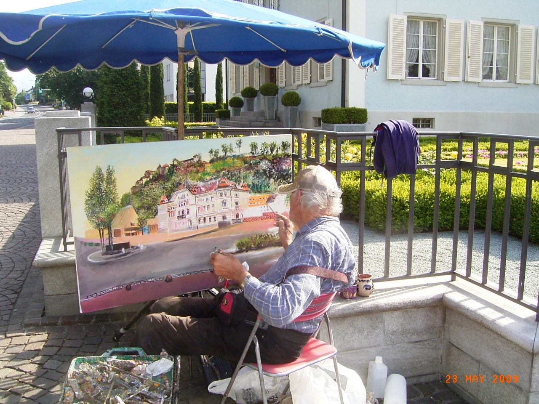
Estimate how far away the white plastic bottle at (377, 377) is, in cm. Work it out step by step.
Edges: (379, 355), (374, 398)
Real size ≈ 28.7 cm
Size in pixels = √((379 - 374)² + (398 - 355)²) = 43 px
Focal length ≈ 510 px
Distance from the camera = focal length × real size / size in pixels = 510 × 28.7 / 43 = 340.4 cm
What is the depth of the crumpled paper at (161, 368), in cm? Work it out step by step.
Edges: (146, 373), (173, 361)
Real size ≈ 15.5 cm
Size in pixels = √((173 - 146)² + (373 - 361)²) = 30 px
Distance from the camera = focal length × real size / size in pixels = 510 × 15.5 / 30 = 263.5 cm
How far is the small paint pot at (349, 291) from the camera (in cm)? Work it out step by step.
Edges: (340, 292), (357, 292)
Real size ≈ 11.7 cm
Size in pixels = 357 - 340 = 17 px
Distance from the camera = focal length × real size / size in pixels = 510 × 11.7 / 17 = 351.0 cm
